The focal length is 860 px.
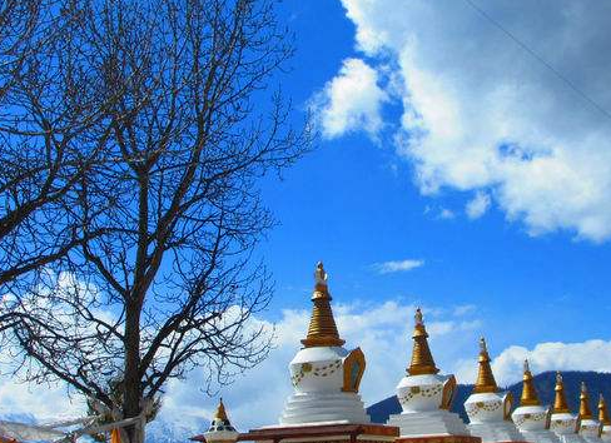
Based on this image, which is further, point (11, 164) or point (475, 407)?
point (475, 407)

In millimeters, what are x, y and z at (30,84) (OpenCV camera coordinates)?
(-4093, -2038, 13170)

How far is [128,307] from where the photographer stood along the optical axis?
15509 millimetres

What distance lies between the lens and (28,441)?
13.9 metres

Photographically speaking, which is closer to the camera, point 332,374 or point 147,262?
point 147,262

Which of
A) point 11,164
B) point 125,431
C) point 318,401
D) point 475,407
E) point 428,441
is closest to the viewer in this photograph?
point 11,164

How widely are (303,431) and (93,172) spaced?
40.3ft

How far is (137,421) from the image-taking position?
1506 cm

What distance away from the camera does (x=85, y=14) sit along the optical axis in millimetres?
15095

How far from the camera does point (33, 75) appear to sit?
1327 cm

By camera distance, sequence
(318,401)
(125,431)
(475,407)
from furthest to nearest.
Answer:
(475,407) > (318,401) > (125,431)

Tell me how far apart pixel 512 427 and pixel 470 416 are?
196 centimetres

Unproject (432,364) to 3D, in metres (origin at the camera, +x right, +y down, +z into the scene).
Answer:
(4.99, 5.63, 33.40)

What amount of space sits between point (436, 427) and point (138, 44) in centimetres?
1964

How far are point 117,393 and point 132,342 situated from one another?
5.36 feet

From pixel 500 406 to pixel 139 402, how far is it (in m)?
25.8

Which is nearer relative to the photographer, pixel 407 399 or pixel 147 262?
pixel 147 262

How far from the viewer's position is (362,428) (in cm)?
2337

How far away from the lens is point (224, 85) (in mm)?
17272

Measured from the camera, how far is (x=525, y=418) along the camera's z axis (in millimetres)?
45328

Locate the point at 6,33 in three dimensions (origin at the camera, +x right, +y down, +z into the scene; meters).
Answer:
(-4.41, -2.78, 13.10)

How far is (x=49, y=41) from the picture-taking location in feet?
44.0

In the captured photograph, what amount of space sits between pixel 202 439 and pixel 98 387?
351 inches
